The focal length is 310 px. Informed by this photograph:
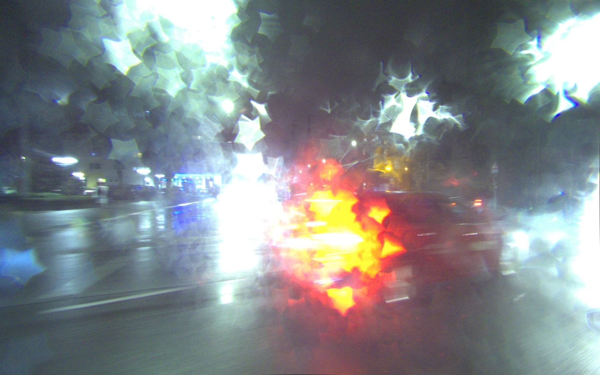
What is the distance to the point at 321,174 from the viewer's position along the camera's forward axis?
650 cm

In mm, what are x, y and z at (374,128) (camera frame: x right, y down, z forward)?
(6910, -5672, 29571)

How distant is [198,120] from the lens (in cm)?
5403

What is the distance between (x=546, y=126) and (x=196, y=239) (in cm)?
5487

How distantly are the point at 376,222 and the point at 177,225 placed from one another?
1093cm

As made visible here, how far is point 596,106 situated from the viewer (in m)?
47.0

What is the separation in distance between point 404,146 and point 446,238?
2622cm

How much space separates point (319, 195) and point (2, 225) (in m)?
14.6

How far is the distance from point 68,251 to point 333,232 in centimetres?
748

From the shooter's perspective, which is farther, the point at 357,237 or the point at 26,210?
the point at 26,210

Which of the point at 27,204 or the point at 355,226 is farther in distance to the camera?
the point at 27,204

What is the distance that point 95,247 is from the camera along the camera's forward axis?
8.25 metres

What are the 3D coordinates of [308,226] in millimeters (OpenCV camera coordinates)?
(83, 442, 3838)

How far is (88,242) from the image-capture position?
8933 mm

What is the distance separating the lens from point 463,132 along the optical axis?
49945 mm

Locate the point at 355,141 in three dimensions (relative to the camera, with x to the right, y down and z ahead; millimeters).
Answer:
(5070, -4435, 29292)

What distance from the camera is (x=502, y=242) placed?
17.6 feet

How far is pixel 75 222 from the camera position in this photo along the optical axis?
14167mm

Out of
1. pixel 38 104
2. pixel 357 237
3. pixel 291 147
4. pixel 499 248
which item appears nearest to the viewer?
pixel 357 237

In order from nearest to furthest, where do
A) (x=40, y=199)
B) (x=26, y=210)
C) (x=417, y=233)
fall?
(x=417, y=233) < (x=26, y=210) < (x=40, y=199)

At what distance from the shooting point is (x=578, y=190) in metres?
46.2

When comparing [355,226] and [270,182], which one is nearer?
[355,226]

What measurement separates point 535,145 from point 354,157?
41.9 meters
